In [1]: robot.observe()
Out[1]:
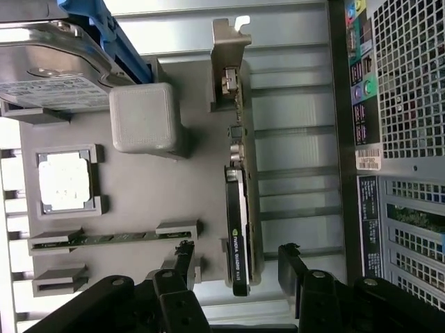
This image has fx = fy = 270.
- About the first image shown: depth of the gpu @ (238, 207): 0.183 metres.
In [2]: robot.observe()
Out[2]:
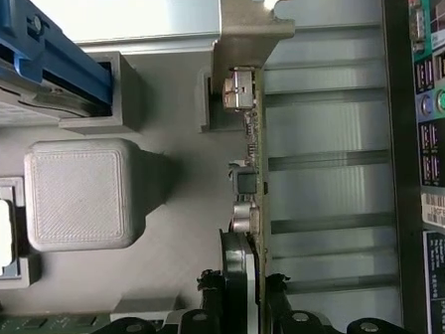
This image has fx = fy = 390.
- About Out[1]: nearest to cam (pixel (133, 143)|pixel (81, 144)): Pixel (133, 143).
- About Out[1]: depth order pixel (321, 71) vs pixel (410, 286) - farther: Pixel (321, 71).
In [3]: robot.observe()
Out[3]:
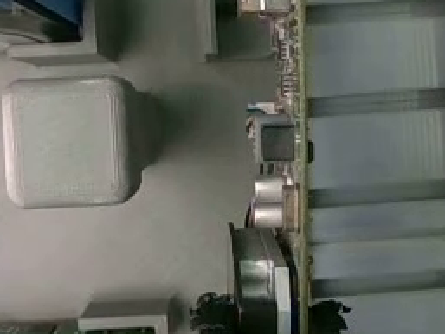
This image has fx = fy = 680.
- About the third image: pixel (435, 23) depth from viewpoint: 0.291 metres.
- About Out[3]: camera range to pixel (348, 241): 0.300 metres.
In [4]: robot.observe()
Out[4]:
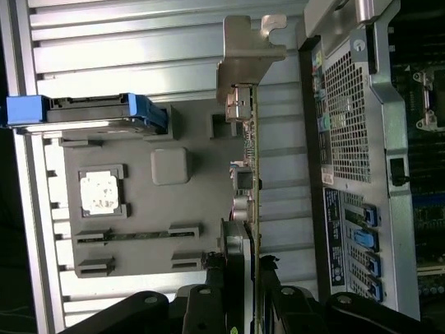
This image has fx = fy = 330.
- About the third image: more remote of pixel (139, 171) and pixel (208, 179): Pixel (208, 179).
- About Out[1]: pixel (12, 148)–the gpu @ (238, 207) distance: 0.230 metres.
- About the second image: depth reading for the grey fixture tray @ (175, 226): 0.240 metres.
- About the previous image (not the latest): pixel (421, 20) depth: 0.291 metres.
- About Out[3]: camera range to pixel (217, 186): 0.293 metres.
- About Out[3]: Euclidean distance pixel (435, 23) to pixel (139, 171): 0.182 metres.
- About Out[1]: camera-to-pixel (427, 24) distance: 0.155 metres.
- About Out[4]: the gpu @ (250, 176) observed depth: 0.162 metres.
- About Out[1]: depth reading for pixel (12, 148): 0.259 metres.
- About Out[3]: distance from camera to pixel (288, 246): 0.154 metres.
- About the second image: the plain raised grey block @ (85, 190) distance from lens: 0.100 metres.
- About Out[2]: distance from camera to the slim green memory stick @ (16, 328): 0.221 metres.
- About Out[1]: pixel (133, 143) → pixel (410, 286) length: 0.238 metres.
